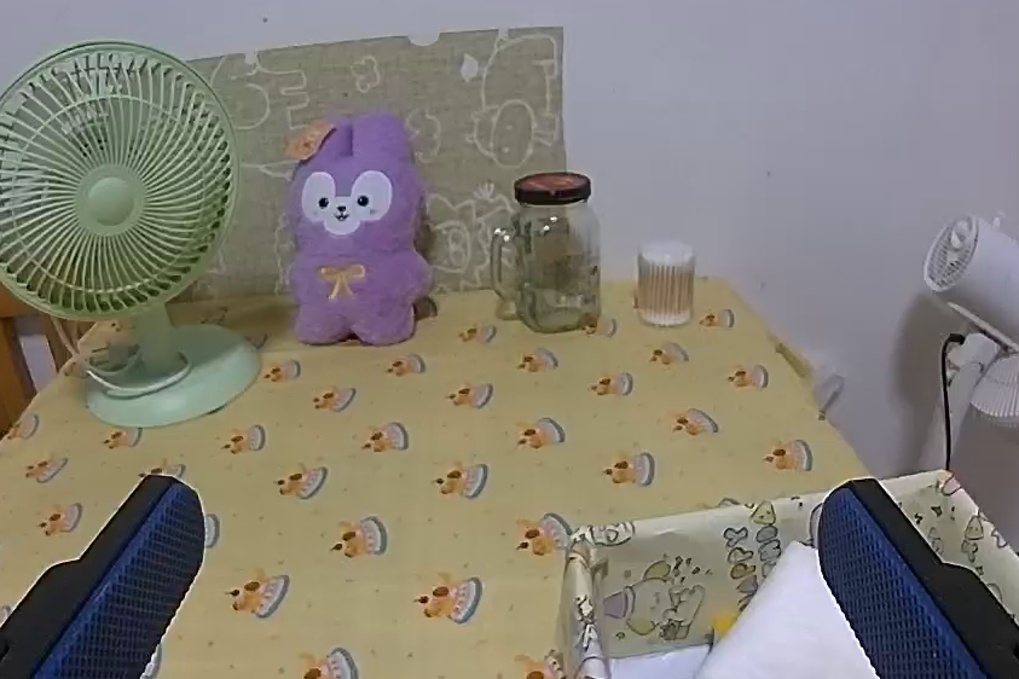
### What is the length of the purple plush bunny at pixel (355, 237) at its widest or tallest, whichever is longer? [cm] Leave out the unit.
22.1

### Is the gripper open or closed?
The gripper is open.

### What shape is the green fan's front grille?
The green fan's front grille is round.

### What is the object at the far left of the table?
It is a light green electric fan.

